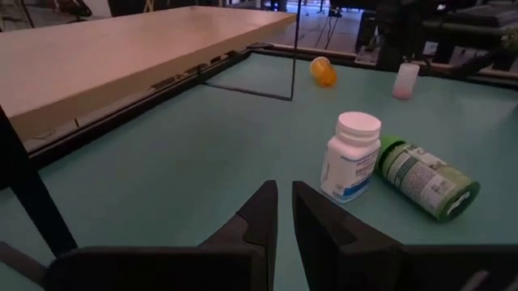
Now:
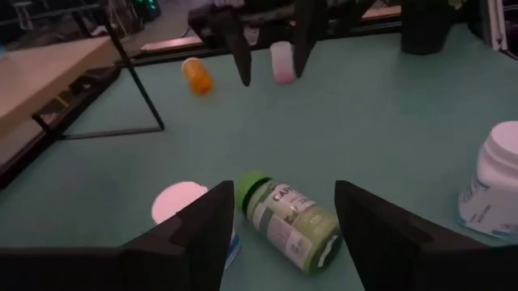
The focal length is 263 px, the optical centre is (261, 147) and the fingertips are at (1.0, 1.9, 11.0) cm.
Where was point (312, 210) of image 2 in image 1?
[451, 167]
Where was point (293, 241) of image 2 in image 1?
[435, 182]
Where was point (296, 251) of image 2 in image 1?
[436, 190]
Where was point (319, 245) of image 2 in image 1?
[457, 192]
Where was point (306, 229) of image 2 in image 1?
[450, 175]
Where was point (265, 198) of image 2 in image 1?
[409, 151]
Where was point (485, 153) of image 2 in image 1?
out of view
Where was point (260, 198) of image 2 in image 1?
[404, 150]
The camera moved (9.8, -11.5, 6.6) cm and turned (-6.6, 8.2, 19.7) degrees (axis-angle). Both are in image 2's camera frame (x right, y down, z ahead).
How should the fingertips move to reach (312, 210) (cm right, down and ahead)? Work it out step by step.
Same point in image 1: (451, 167)
Lens distortion: small
With the camera's turn undone = (451, 167) rotated by (6.6, -8.2, -19.7) degrees = (392, 83)
Disparity in y = 83 - 210 = -127 px
Pixels from centre = 83 - 147 = -64 px
Depth = (focal length * move down - pixels from centre * move ahead) / disparity = (263 * (-11.5) - (-64) * 6.6) / (-127) = (-3024.5 - (-422.4)) / (-127) = -2602.1 / (-127) = 20.5 cm
Right of the camera = (x - centre x) * depth / focal length = (312 - 261) * 20.5 / 263 = 4.0 cm
Down from the camera = (y - centre y) * depth / focal length = (210 - 147) * 20.5 / 263 = 4.9 cm
Offset = (right, down, depth) - fingertips = (4.0, 4.9, 20.5) - (1.0, 1.9, 11.0) = (3.0, 3.0, 9.5) cm
Between the fingers? no
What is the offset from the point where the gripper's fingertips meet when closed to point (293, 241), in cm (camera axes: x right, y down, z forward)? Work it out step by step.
Same point in image 1: (435, 182)
Lens distortion: small
With the camera's turn undone = (435, 182) rotated by (6.6, -8.2, -19.7) degrees = (383, 101)
Disparity in y = 101 - 241 = -140 px
Pixels from centre = 101 - 147 = -46 px
Depth = (focal length * move down - pixels from centre * move ahead) / disparity = (263 * (-11.5) - (-46) * 6.6) / (-140) = (-3024.5 - (-303.6)) / (-140) = -2720.9 / (-140) = 19.4 cm
Right of the camera = (x - centre x) * depth / focal length = (293 - 261) * 19.4 / 263 = 2.4 cm
Down from the camera = (y - centre y) * depth / focal length = (241 - 147) * 19.4 / 263 = 6.9 cm
Offset = (right, down, depth) - fingertips = (2.4, 6.9, 19.4) - (1.0, 1.9, 11.0) = (1.4, 5.0, 8.4) cm
Between the fingers? no
